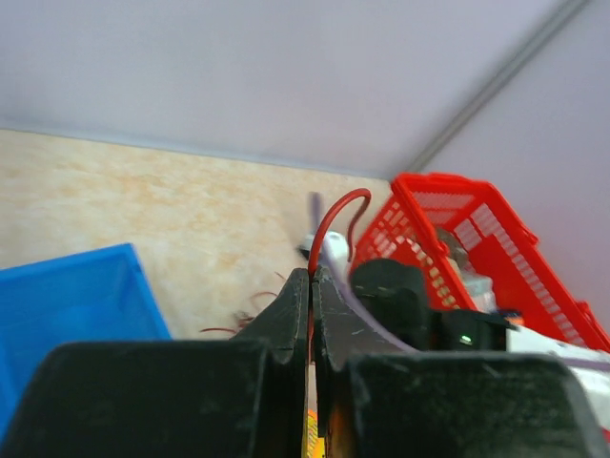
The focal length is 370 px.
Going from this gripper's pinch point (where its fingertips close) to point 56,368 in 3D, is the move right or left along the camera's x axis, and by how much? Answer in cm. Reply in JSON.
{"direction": "left", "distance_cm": 2.4}

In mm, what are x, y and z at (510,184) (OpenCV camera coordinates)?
(466, -105, 860)

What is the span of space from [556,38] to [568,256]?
1.512ft

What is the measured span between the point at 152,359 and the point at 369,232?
66.7cm

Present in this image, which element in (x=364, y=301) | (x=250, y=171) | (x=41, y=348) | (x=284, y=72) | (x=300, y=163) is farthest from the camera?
(x=300, y=163)

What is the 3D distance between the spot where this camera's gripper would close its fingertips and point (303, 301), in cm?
4.3

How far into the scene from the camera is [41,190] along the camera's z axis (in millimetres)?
553

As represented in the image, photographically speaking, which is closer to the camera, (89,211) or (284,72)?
(89,211)

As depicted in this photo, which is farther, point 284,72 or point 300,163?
point 300,163

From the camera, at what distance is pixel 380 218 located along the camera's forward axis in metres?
0.661

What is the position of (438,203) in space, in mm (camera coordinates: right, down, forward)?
(260, -52, 748)

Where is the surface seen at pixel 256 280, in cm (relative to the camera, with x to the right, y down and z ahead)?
(-9.2, 8.8, 65.0)

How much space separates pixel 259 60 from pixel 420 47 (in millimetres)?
327

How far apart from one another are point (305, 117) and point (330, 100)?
2.48 inches

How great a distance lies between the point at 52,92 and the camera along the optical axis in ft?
1.883

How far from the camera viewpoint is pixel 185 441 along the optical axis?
0.095ft

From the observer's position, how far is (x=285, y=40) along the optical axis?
0.632m

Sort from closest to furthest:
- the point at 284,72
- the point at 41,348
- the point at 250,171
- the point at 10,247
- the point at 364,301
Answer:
the point at 364,301, the point at 41,348, the point at 10,247, the point at 284,72, the point at 250,171

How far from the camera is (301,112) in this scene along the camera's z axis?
2.540ft

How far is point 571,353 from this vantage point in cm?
33.4

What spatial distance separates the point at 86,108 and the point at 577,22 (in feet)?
3.127

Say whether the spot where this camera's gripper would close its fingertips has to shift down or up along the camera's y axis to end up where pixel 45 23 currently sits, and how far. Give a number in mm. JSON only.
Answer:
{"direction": "up", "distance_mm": 297}

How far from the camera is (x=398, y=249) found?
624mm

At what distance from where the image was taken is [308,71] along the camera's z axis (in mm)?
696

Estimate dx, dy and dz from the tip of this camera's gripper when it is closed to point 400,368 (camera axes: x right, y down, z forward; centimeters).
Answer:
(0.7, -0.7, -11.7)

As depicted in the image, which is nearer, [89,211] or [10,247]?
[10,247]

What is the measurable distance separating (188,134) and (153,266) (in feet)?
0.949
